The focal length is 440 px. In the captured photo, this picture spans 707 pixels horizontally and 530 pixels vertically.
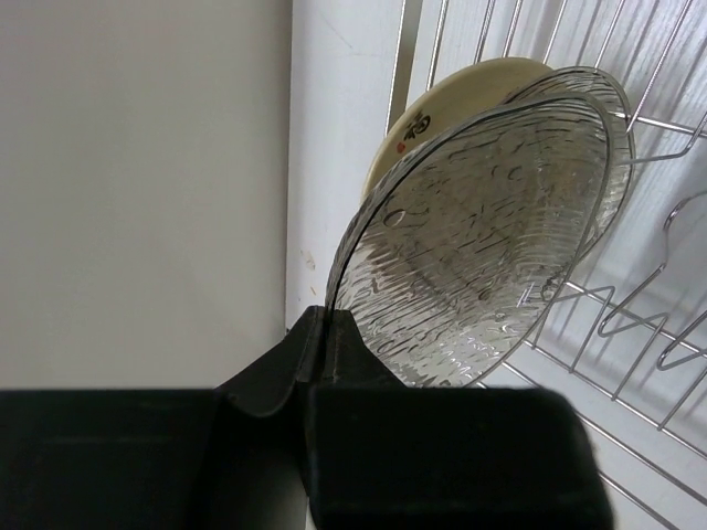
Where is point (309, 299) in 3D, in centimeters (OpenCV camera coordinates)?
(-4.9, 4.3, 60.7)

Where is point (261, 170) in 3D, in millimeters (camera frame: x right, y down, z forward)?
(-102, -120, 529)

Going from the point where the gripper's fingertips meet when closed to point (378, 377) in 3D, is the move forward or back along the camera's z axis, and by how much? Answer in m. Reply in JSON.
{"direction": "back", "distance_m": 0.064}

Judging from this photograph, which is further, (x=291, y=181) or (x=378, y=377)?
(x=291, y=181)

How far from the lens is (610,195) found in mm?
252

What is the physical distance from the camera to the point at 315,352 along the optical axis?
10.1 centimetres

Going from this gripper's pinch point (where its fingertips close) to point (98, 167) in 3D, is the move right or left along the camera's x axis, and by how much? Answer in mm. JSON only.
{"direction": "left", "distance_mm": 227}

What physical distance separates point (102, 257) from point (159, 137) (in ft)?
0.46

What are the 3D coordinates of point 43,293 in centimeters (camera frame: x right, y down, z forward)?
(-29.9, 2.4, 42.5)

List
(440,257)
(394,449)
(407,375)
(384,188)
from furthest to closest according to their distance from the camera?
(407,375) > (440,257) > (384,188) > (394,449)

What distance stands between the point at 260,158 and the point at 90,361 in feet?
1.01

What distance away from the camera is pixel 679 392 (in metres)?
0.28

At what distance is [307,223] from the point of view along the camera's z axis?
1.811 feet

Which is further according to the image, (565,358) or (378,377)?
(565,358)

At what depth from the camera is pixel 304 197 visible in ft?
1.77

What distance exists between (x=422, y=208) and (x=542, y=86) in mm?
97

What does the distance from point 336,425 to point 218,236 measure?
526 millimetres

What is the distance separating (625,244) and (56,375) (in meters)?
0.55

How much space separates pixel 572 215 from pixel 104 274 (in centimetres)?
44.5

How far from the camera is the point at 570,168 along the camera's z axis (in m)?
0.18

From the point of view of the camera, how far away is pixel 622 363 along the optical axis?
302mm

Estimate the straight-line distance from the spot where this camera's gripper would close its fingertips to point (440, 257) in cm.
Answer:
5.6

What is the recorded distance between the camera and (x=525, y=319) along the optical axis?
0.23 metres

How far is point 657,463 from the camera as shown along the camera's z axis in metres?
0.30

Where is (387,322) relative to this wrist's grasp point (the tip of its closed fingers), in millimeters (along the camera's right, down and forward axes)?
(23, 6, 30)

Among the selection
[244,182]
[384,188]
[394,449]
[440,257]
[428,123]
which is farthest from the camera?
[244,182]

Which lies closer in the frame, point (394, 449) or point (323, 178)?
point (394, 449)
